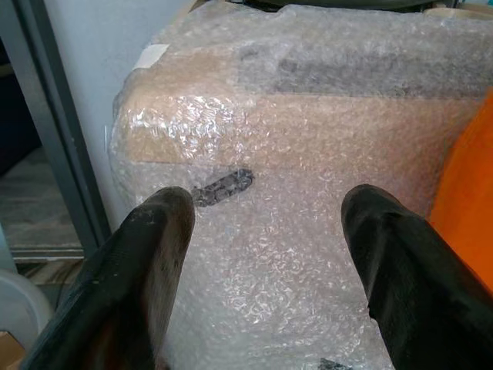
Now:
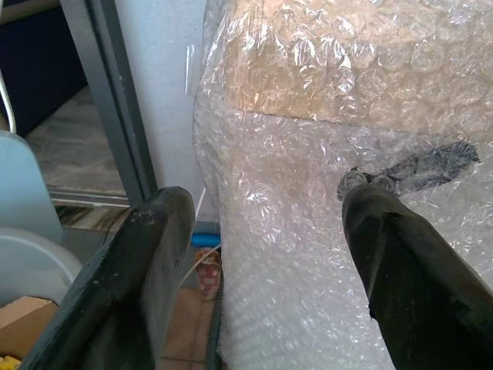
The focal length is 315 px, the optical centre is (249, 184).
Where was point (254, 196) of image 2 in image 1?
hidden
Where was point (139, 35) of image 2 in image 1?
[89, 103]
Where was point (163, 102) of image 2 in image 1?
hidden
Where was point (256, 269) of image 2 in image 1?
hidden
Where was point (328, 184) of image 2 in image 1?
hidden
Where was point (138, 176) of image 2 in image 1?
[91, 225]
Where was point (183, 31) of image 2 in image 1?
hidden
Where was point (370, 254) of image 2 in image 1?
on the gripper
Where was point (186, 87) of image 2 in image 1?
hidden
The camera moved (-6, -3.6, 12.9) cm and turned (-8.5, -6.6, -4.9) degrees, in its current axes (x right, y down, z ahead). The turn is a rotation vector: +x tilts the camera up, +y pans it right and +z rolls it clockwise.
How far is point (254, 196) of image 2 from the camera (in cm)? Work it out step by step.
Same point in image 1: hidden, so can't triangulate
Estimated depth ≈ 16.0 cm
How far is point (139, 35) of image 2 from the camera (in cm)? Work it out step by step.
Same point in image 1: (89, 103)
Lens distortion: small
With the camera's turn undone = (89, 103) rotated by (8.5, 6.6, 4.9) degrees = (135, 44)
Disparity in y = 44 - 35 = 9 px, too small to triangulate
Estimated depth ≈ 66.8 cm
